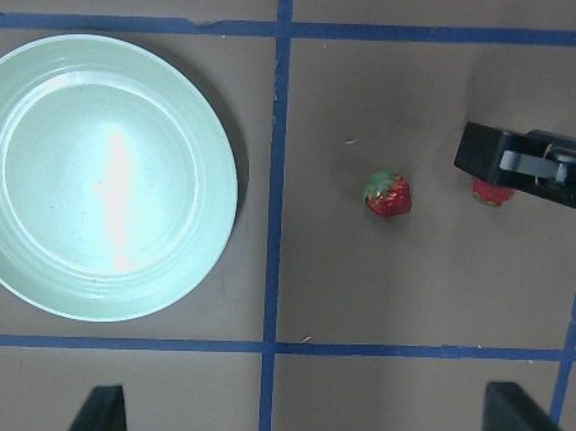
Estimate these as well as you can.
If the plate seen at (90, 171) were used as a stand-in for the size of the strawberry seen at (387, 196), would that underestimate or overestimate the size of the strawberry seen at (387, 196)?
overestimate
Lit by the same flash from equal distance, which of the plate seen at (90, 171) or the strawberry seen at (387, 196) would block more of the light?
the plate
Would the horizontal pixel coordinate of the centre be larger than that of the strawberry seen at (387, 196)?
no
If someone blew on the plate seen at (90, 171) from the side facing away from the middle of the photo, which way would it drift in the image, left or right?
right
